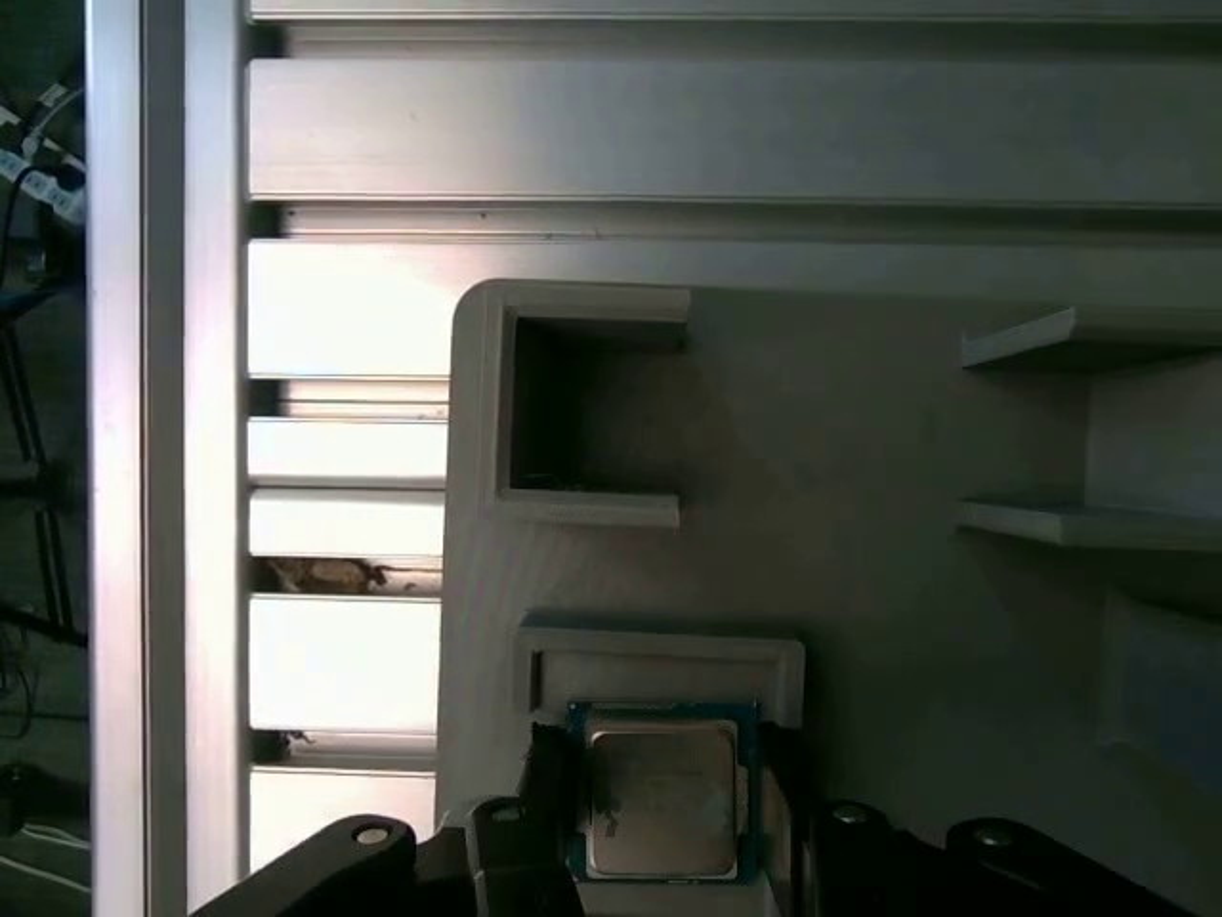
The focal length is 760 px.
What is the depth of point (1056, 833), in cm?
16.1
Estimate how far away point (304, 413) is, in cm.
17.1
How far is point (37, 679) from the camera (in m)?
1.030
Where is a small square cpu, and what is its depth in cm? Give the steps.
Location: (673, 774)
Opposite edges: (663, 705), (663, 881)
Span in the image = 881 - 705 = 176 px
True span ~ 3.5 cm
Distance from the camera = focal length * true span / span in the image = 760 * 3.5 / 176 = 15.1 cm
